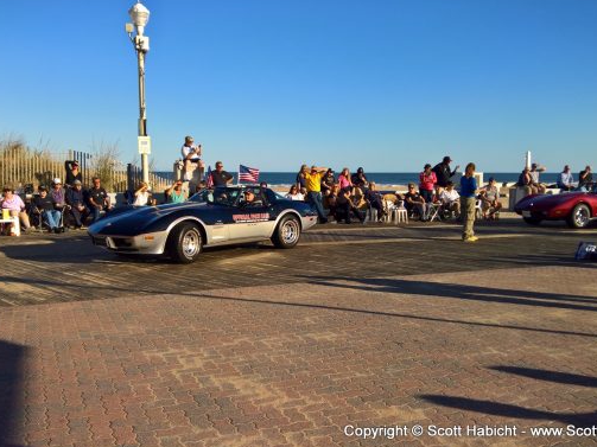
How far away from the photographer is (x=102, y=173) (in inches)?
845

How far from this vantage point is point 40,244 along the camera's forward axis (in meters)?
13.3

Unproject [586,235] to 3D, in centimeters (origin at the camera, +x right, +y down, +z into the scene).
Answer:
(728, 30, 1608)

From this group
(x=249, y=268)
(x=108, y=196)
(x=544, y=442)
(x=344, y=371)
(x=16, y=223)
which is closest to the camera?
(x=544, y=442)

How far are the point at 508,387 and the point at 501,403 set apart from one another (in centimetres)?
37

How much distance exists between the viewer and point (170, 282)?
9063mm

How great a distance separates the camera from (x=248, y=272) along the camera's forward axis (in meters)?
10.0

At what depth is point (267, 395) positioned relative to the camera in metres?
4.56

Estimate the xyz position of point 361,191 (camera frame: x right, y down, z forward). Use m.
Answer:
(1.92, -0.98, 19.36)

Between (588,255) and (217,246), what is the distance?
21.7 feet

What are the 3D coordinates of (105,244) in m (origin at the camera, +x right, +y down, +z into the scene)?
(-3.23, 0.36, 10.49)

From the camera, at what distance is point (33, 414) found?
4.17 meters

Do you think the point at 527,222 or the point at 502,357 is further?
the point at 527,222

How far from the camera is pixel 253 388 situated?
4703 mm

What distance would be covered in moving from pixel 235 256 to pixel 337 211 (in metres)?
8.00

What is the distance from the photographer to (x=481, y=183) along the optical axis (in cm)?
2516

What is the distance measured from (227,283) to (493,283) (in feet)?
12.4

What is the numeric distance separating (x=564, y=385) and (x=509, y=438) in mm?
1168

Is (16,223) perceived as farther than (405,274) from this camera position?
Yes

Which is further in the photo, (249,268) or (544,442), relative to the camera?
(249,268)

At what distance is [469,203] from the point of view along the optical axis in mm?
14360

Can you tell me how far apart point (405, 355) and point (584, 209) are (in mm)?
14339

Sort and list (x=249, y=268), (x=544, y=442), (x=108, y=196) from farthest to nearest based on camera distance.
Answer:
(x=108, y=196) > (x=249, y=268) > (x=544, y=442)
